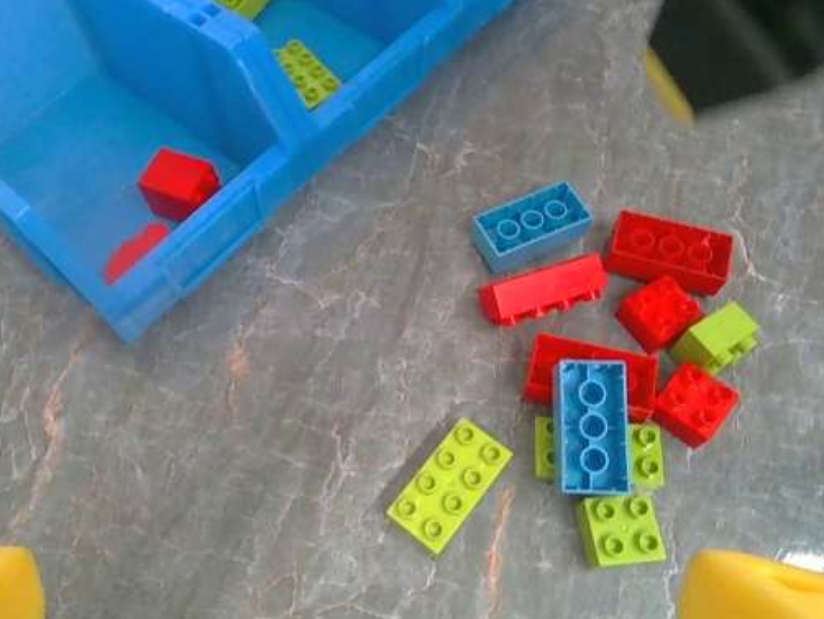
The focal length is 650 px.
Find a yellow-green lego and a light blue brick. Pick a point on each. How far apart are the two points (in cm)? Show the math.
Yellow-green lego: pixel (432, 506), depth ≈ 31.8 cm
Light blue brick: pixel (593, 452), depth ≈ 31.2 cm
Gap in the image plane ≈ 8.2 cm
Depth gap = 31.8 - 31.2 = 0.6 cm
Straight-line distance = √(gap in the image plane² + depth gap²) = √(8.2² + 0.6²) = 8.2 cm
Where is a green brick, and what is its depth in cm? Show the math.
Location: (618, 526)
Opposite edges: (582, 534), (657, 526)
Span in pixels = √((657 - 582)² + (534 - 526)²) = 75 px
Actual span ≈ 3.5 cm
Depth = focal length × actual span / span in pixels = 650 × 3.5 / 75 = 30.3 cm
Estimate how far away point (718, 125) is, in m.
0.433
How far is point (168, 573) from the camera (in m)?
0.331
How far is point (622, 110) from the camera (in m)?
0.445
